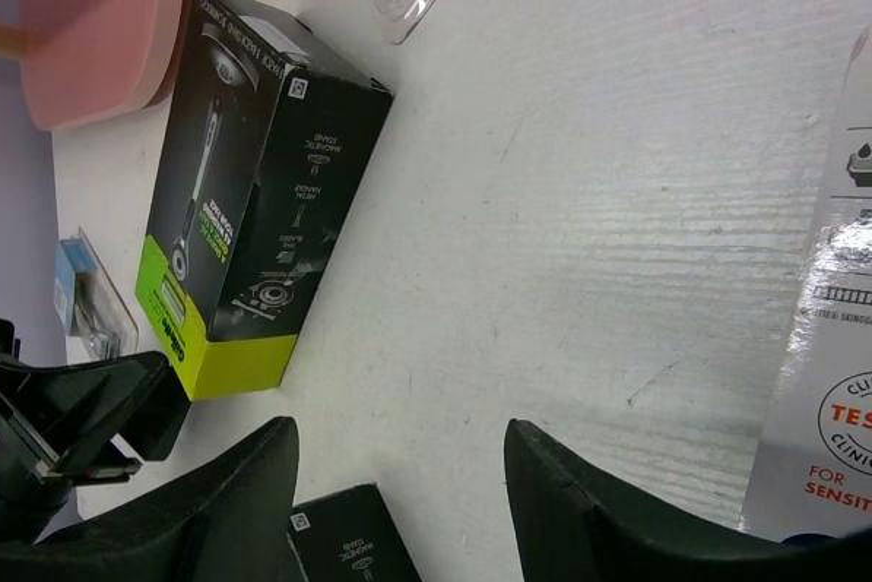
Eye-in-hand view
Is the black box at column 276, row 123 positioned less than 0.07 m from the arm's fingertips?
A. No
B. Yes
Answer:
A. No
